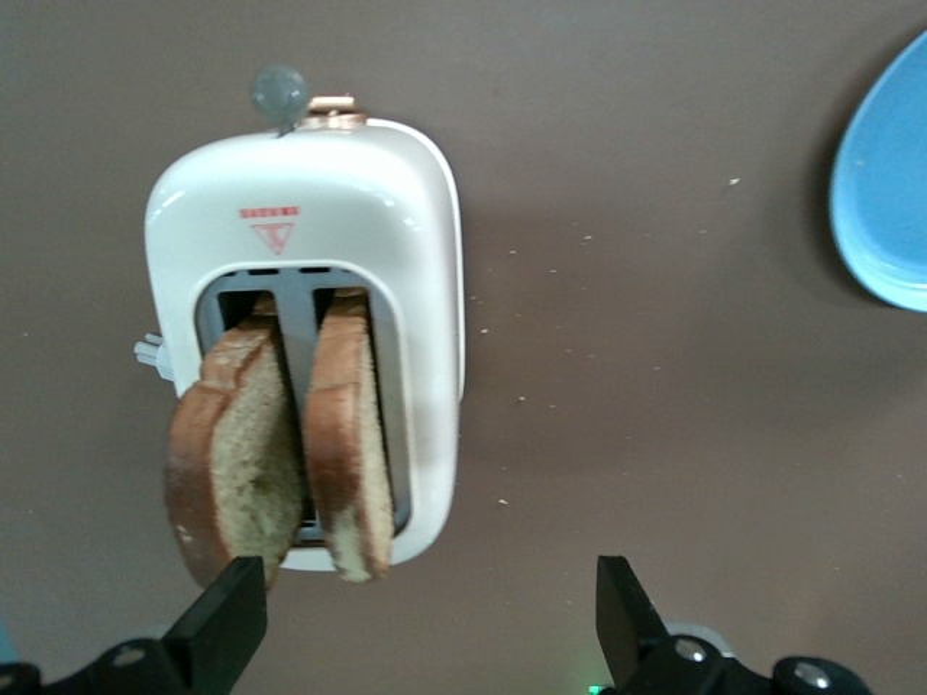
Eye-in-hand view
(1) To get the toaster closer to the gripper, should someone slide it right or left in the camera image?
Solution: right
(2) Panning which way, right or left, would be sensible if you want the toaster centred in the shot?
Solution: left
